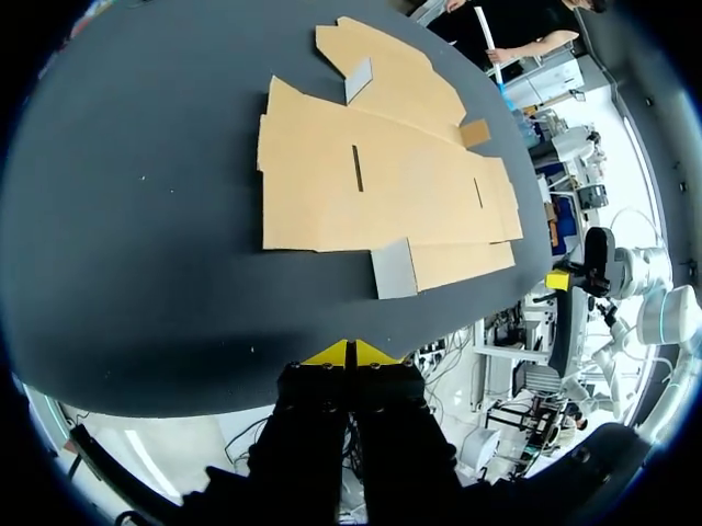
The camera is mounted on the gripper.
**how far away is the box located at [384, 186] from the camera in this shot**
approximately 19.1 cm

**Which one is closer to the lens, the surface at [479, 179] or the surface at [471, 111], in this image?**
the surface at [479, 179]

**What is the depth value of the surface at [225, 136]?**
approximately 13.0 cm

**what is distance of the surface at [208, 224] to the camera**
approximately 12.2 cm

